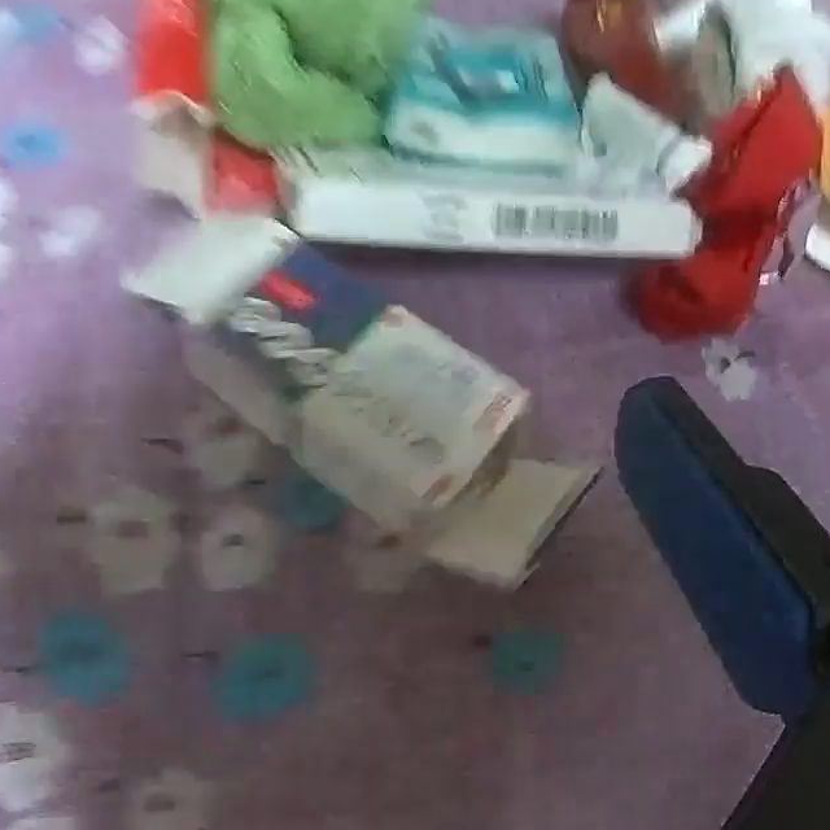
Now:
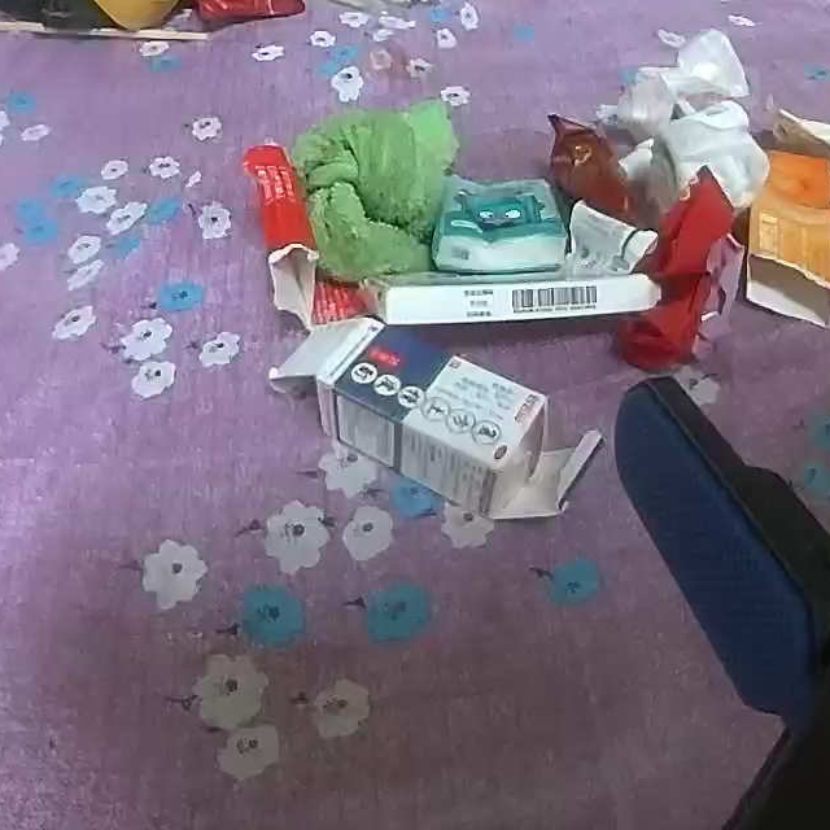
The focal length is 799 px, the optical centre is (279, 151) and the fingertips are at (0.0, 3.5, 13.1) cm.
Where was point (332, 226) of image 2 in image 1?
[244, 69]
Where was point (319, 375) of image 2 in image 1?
[189, 309]
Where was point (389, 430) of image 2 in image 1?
[284, 409]
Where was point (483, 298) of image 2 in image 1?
[451, 212]
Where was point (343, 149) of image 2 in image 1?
out of view
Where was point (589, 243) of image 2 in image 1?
[608, 138]
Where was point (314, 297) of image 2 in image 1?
[210, 169]
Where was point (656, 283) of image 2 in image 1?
[700, 217]
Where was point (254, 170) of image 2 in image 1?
out of view
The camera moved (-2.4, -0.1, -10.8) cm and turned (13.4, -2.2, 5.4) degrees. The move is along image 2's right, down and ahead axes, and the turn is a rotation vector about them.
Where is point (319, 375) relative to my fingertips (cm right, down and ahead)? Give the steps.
Match in image 1: (189, 309)
Lens distortion: small
With the camera's turn undone = (189, 309) rotated by (-13.4, 2.2, -5.4) degrees = (240, 523)
Disparity in y = 523 - 375 = 148 px
Pixels from centre = 523 - 151 = 372 px
Depth = (focal length * move down - pixels from centre * move ahead) / disparity = (799 * (-0.1) - 372 * (-10.8)) / 148 = (-79.9 - (-4017.6)) / 148 = 3937.7 / 148 = 26.6 cm
Right of the camera ~ 1.4 cm
Down from the camera ~ 7.7 cm
Offset = (right, down, depth) - fingertips = (1.4, 7.7, 26.6) - (0.0, 3.5, 13.1) = (1.4, 4.2, 13.5) cm
Between the fingers? no
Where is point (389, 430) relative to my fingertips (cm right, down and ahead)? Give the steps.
Match in image 1: (284, 409)
Lens distortion: small
With the camera's turn undone = (284, 409) rotated by (-13.4, 2.2, -5.4) degrees = (354, 634)
Disparity in y = 634 - 430 = 204 px
Pixels from centre = 634 - 151 = 483 px
Depth = (focal length * move down - pixels from centre * move ahead) / disparity = (799 * (-0.1) - 483 * (-10.8)) / 204 = (-79.9 - (-5216.4)) / 204 = 5136.5 / 204 = 25.2 cm
Right of the camera ~ 3.7 cm
Down from the camera ~ 9.3 cm
Offset = (right, down, depth) - fingertips = (3.7, 9.3, 25.2) - (0.0, 3.5, 13.1) = (3.7, 5.8, 12.1) cm
Between the fingers? no
